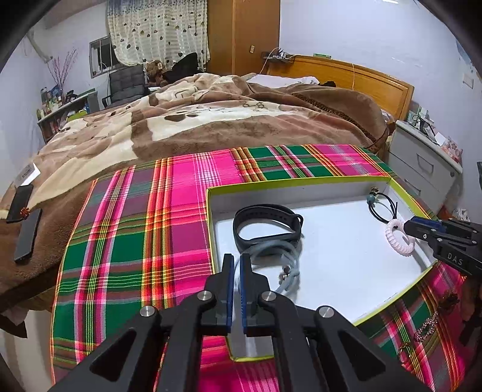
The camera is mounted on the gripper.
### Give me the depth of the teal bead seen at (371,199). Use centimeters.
approximately 21.2 centimeters

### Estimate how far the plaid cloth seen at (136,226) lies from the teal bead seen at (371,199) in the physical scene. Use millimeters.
approximately 304 millimeters

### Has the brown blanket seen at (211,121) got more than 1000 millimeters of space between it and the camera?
no

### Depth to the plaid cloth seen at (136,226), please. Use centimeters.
approximately 18.3 centimeters

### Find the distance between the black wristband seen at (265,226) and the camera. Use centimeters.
approximately 18.7 centimeters

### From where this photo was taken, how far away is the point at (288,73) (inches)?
approximately 54.8 inches

